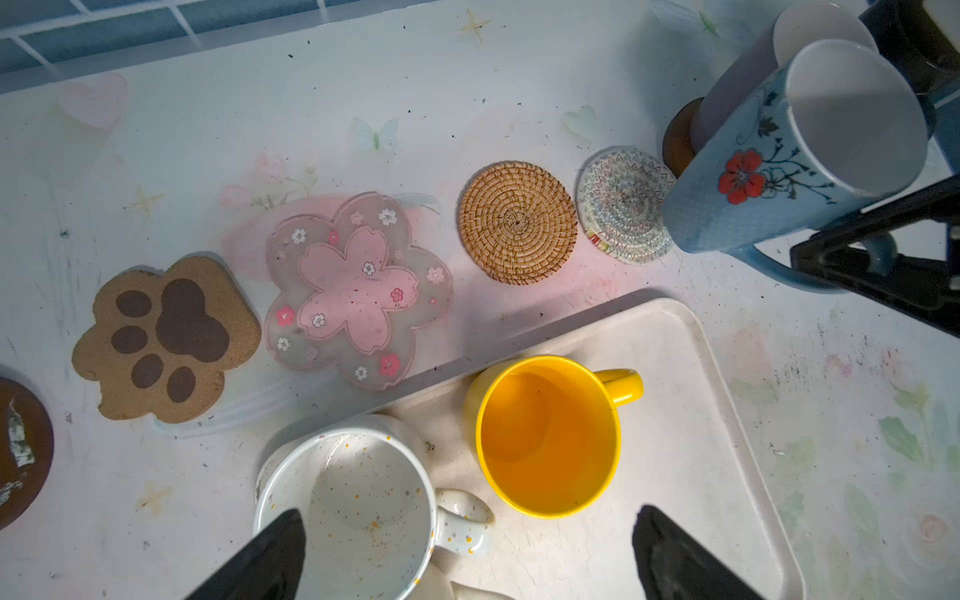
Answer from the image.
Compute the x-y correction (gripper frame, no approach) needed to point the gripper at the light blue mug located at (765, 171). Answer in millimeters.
Move 152 mm right and 73 mm up.
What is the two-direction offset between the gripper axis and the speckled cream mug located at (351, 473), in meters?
You'd move 0.090 m left and 0.126 m down.
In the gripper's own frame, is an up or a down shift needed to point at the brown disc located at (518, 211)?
Shift up.
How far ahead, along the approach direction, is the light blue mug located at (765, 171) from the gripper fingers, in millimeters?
Close to 123 mm.
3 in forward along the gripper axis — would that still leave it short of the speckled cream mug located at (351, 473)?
Yep
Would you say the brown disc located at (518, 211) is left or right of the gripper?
Hmm, right.
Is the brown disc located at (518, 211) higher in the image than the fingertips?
Yep.
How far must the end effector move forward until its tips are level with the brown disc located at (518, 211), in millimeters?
Looks like 245 mm.
